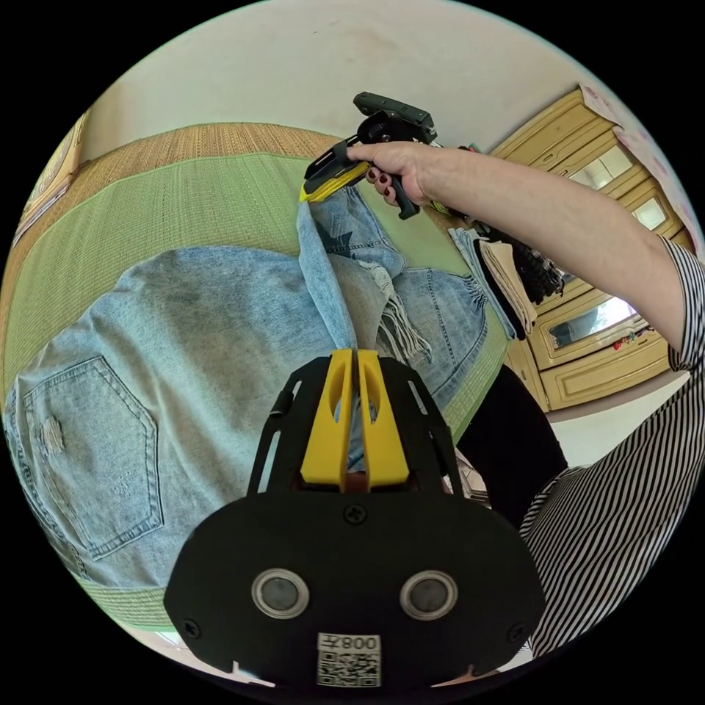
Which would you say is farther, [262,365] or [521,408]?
[521,408]

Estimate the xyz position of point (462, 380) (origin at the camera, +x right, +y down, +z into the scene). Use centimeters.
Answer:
(19.1, 3.8, 34.4)

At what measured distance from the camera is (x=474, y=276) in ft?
1.912

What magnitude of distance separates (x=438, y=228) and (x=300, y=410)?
74.6 cm

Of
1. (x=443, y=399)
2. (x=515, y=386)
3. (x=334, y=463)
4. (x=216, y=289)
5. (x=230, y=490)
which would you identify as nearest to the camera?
(x=334, y=463)

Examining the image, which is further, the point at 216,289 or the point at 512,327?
the point at 512,327

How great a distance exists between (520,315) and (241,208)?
0.758 m

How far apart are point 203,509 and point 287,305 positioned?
23.8 cm

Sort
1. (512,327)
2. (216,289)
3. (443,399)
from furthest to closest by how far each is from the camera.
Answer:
(512,327)
(443,399)
(216,289)

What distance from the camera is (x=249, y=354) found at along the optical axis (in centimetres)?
20.2

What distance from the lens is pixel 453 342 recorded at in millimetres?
372

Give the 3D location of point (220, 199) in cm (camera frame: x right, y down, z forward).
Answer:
(-23.8, -28.0, 24.5)

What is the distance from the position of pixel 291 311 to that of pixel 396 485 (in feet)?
0.740

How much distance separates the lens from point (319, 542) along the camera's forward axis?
0.040 m

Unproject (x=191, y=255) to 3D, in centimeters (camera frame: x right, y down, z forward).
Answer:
(-20.3, -12.8, 18.3)

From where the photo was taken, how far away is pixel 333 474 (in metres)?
0.062

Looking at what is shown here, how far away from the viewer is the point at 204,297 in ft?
0.632

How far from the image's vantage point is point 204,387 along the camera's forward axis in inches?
6.49

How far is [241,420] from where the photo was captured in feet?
0.575

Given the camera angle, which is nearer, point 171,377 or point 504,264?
point 171,377

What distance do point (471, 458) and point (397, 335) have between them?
0.437m

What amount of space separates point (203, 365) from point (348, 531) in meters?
0.201

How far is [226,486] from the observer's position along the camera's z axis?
0.145m
